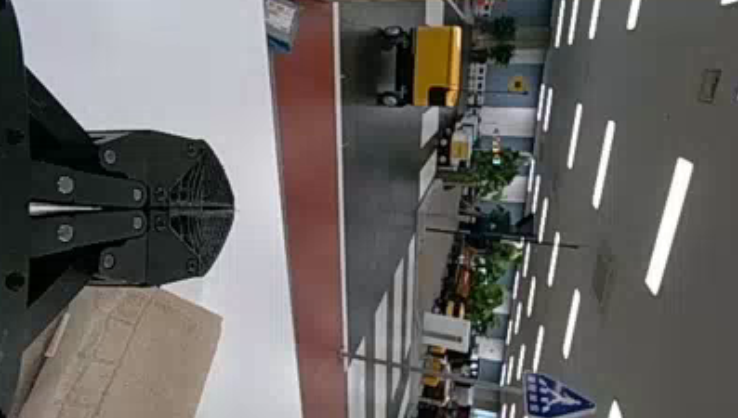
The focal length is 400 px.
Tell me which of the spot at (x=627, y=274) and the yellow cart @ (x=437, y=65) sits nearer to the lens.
The yellow cart @ (x=437, y=65) is closest.

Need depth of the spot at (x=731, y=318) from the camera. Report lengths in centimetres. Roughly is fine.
Roughly 265 centimetres from the viewpoint.

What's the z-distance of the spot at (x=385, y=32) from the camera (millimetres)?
Maybe 3849 millimetres.

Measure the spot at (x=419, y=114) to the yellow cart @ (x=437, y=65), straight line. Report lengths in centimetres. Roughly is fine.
It's about 249 centimetres.

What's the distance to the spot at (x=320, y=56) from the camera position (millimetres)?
Depth: 2668 millimetres.

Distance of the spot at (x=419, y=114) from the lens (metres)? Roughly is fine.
6.25 metres or so.

